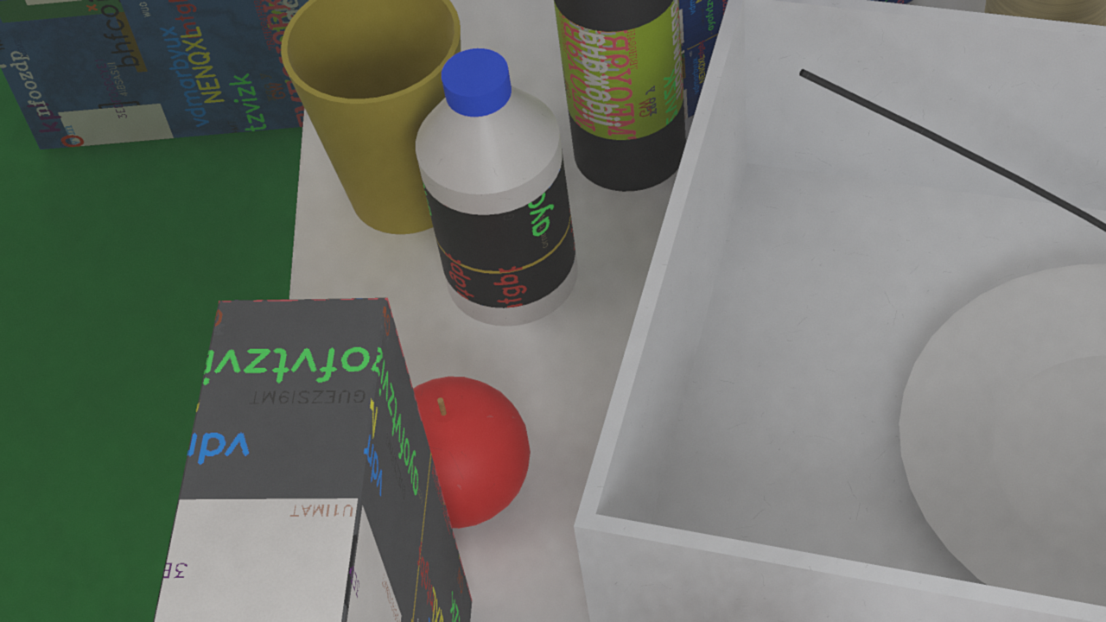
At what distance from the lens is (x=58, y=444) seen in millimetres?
1938

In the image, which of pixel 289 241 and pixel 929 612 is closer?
pixel 929 612

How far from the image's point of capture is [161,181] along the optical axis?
2.158 metres

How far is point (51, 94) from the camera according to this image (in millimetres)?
2130

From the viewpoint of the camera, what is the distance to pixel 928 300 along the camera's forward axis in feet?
2.846

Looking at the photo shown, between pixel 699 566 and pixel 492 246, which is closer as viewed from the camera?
pixel 699 566

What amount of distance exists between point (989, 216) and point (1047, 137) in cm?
5.4

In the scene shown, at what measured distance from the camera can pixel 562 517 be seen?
81.7 centimetres

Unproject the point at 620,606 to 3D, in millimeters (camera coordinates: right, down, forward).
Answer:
(27, 119, 719)

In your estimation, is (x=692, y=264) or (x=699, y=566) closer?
(x=699, y=566)

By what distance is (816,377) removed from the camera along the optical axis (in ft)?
2.777

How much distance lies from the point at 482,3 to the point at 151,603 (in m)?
0.982

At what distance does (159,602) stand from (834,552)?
13.44 inches

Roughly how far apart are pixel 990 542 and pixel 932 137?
17.8cm

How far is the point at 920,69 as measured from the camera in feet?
2.778

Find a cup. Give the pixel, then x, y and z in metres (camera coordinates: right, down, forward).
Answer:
(370,67), at (-0.094, -0.125, 0.920)

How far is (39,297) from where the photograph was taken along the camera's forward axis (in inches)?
81.34

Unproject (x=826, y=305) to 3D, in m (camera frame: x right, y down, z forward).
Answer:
(0.133, -0.003, 0.872)
